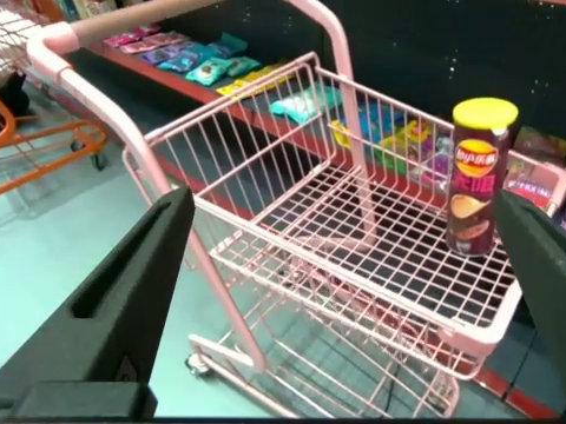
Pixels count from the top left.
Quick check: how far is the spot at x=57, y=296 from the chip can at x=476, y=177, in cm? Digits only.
135.1
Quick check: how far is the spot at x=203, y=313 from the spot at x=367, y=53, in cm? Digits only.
88.8
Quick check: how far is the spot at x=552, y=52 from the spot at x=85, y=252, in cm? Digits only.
151.1
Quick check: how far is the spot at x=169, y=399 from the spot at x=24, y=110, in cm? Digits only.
186.0
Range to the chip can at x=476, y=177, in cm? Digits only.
43.4
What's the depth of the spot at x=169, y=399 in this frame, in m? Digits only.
1.026
